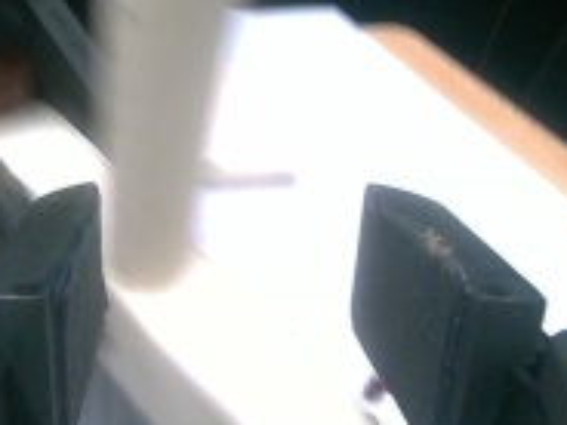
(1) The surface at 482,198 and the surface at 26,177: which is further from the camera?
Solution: The surface at 482,198
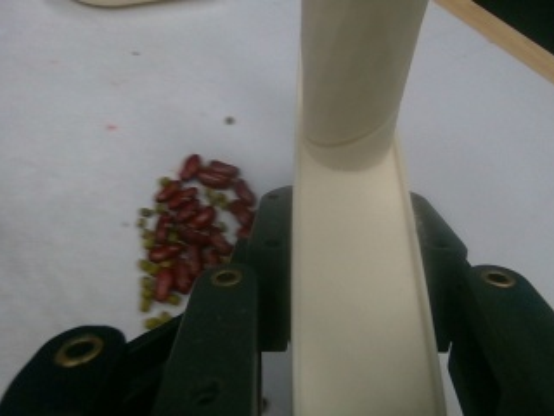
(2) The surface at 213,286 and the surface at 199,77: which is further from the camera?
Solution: The surface at 199,77
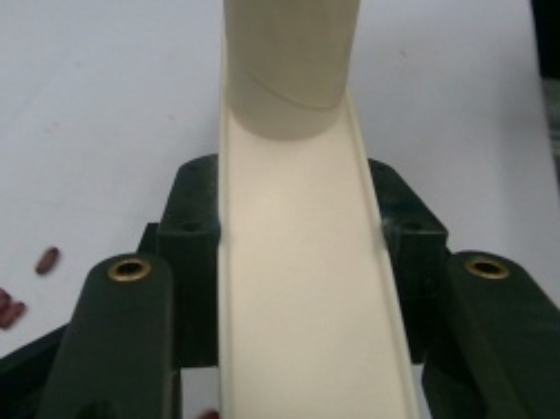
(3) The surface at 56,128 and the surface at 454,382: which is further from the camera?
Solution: The surface at 56,128
